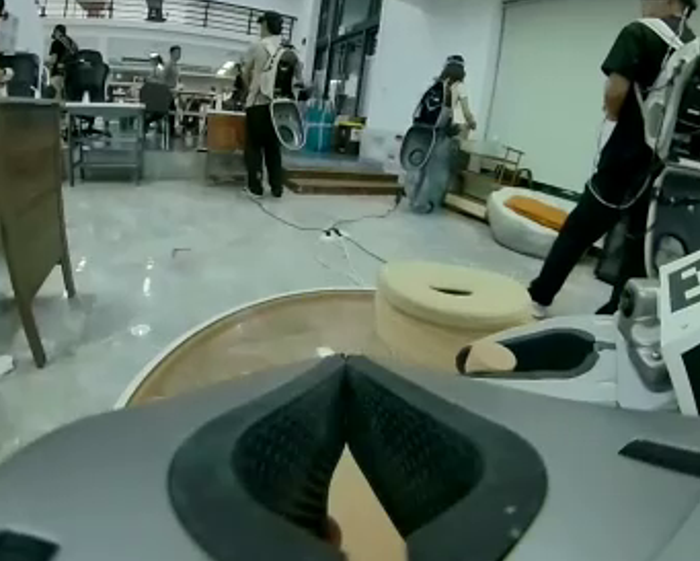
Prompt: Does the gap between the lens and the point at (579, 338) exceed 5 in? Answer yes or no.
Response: Yes.

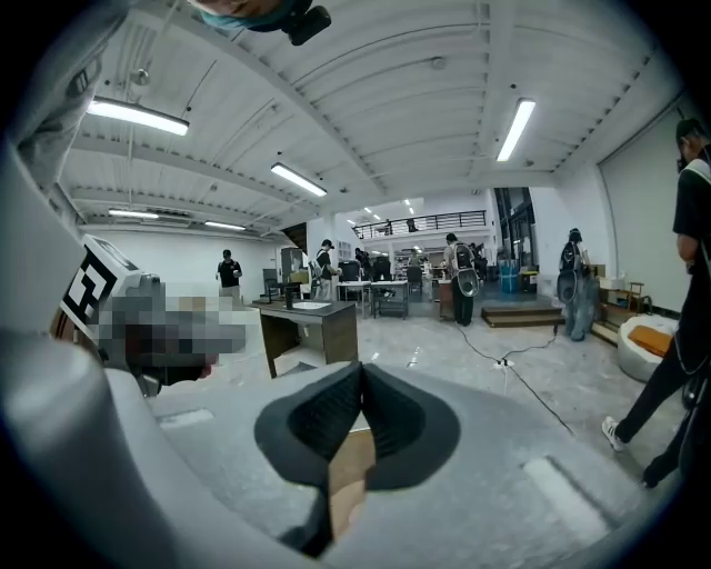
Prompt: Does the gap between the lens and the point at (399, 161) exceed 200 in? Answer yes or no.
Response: No.

